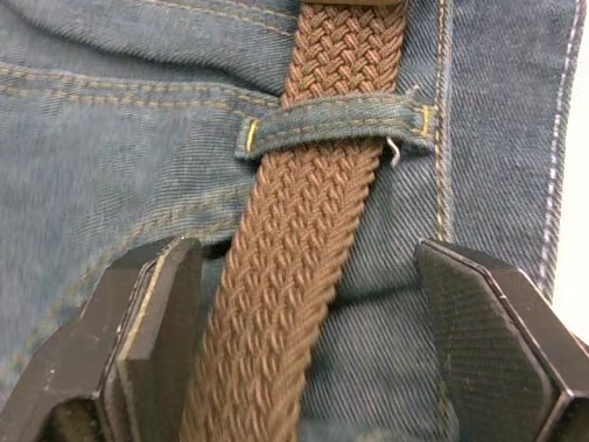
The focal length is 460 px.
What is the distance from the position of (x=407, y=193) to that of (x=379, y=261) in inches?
0.74

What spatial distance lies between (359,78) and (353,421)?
7.5 cm

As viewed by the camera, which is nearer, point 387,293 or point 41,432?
point 41,432

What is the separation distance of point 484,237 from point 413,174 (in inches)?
0.82

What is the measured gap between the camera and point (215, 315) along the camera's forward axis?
0.307ft

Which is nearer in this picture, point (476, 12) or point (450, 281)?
point (450, 281)

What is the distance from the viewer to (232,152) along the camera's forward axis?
0.115 metres

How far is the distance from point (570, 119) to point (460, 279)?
0.193 ft

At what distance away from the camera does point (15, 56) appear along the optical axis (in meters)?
0.128

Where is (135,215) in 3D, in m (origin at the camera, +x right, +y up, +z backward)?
(-0.039, 0.001, -0.111)

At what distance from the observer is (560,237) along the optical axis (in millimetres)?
104

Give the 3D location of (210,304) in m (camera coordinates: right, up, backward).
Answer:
(-0.018, -0.018, -0.099)

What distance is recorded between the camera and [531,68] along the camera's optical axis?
0.112 metres

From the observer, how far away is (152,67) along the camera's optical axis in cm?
12.4

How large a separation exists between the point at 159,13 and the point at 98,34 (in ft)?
0.058

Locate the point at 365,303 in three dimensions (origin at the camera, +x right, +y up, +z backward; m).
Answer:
(0.015, -0.018, -0.098)

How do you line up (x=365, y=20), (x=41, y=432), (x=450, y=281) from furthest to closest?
(x=365, y=20) → (x=450, y=281) → (x=41, y=432)

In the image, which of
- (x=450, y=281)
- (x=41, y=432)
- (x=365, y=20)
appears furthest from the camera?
(x=365, y=20)

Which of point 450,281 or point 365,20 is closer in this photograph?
point 450,281

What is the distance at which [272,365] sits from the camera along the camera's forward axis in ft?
0.282

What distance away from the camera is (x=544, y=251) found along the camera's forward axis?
9.8 cm

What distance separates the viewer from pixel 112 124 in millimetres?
119

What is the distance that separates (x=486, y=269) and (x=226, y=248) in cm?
5.5
